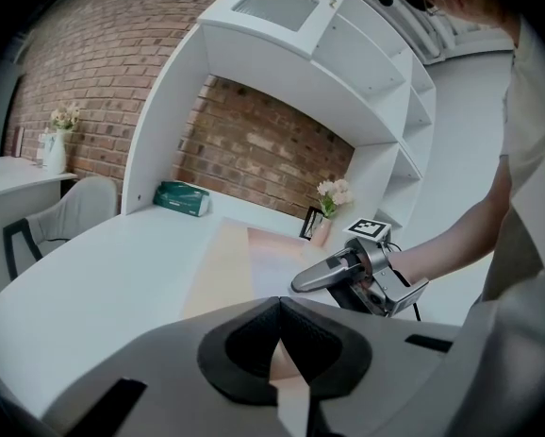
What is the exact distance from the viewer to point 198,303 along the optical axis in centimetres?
10.2

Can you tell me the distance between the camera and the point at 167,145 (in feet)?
1.18

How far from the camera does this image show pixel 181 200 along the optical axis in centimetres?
38.9

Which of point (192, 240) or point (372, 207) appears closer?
point (192, 240)

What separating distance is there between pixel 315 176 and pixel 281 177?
174mm

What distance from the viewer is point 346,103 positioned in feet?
1.14

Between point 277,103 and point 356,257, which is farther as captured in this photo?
point 277,103

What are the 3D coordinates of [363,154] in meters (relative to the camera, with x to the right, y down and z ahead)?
(0.391, -0.285, 0.529)

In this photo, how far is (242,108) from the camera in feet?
1.66

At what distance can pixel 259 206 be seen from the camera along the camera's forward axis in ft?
1.87

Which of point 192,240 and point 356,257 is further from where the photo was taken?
point 192,240

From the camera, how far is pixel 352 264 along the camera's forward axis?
0.553 feet

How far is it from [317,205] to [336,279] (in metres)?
0.59

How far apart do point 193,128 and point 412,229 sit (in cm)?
107.0

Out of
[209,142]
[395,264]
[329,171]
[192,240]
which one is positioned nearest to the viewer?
[395,264]

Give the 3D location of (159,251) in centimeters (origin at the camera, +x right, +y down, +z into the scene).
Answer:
(-19.7, 5.5, 20.9)

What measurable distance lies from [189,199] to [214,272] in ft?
1.12

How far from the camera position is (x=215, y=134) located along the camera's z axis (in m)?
0.52

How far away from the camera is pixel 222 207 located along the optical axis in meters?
0.53

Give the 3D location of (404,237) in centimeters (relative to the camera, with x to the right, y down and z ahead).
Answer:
(62.8, 8.1, 52.0)

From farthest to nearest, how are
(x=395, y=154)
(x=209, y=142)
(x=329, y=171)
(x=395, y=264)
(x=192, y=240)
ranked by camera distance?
1. (x=329, y=171)
2. (x=209, y=142)
3. (x=395, y=154)
4. (x=192, y=240)
5. (x=395, y=264)

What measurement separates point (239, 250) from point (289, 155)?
543 mm

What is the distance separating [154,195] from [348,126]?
28.44 inches
